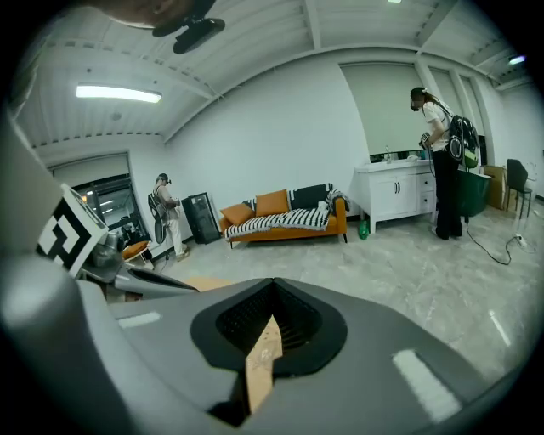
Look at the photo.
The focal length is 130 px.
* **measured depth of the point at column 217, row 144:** 201.0cm
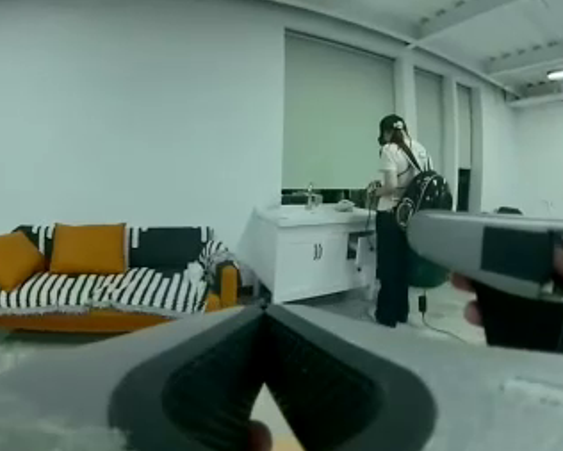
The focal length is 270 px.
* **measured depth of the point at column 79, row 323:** 125.8cm
